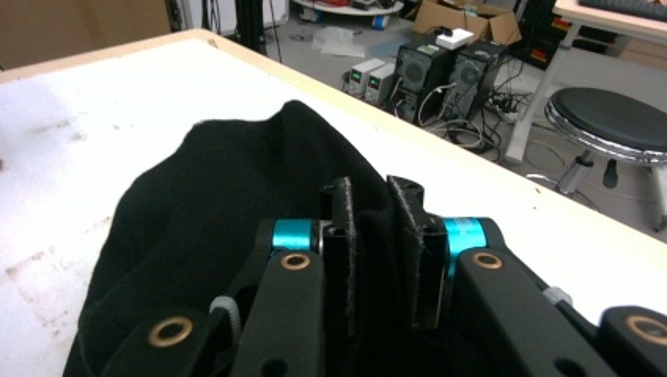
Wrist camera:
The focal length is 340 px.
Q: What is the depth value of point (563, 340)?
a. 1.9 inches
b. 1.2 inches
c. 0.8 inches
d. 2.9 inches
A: a.
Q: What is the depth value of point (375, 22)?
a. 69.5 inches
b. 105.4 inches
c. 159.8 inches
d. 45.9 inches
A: b.
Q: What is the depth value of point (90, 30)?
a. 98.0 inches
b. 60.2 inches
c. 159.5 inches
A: b.
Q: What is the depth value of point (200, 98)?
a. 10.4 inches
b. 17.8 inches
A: b.
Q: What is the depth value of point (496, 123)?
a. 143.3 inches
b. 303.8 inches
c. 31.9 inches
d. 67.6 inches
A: d.
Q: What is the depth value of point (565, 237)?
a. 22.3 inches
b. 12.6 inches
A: b.
